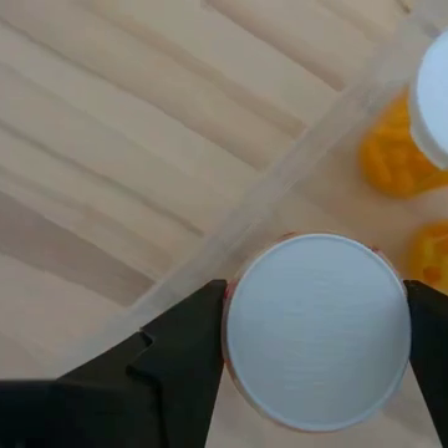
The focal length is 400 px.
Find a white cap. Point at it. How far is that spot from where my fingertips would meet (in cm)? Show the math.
Where the fingertips would meet: pixel (322, 294), depth ≈ 10.9 cm
White cap: pixel (317, 321), depth ≈ 9.3 cm
Forward = object depth - fingertip depth = 9.3 - 10.9 = -1.6 cm
Right of the fingertips ≈ -0.3 cm
Down from the fingertips ≈ 0.4 cm
Distance = sqrt(forward^2 + right^2 + down^2) = sqrt((-1.6)^2 + (-0.3)^2 + 0.4^2) = 1.7 cm
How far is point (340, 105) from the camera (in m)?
0.184
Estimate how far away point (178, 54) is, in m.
0.177
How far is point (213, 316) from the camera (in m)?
0.086
